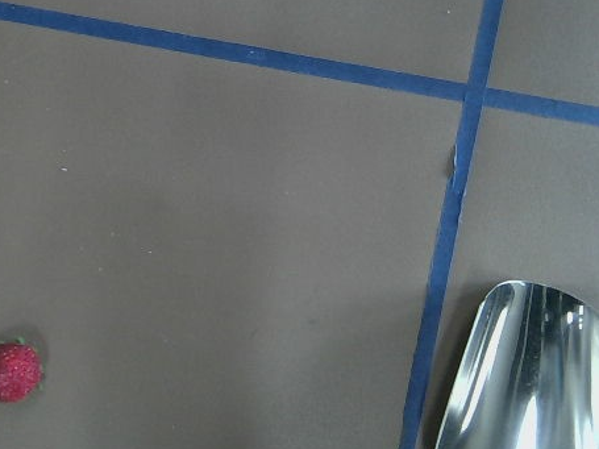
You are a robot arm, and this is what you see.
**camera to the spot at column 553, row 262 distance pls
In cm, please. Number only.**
33.9

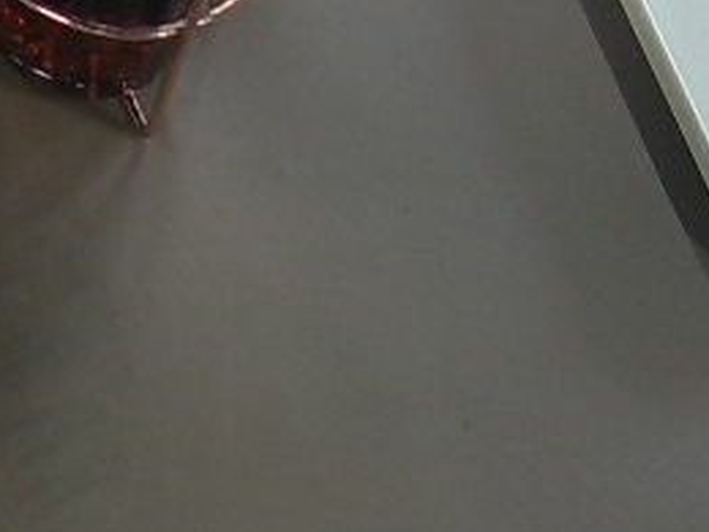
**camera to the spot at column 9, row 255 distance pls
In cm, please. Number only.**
33.7

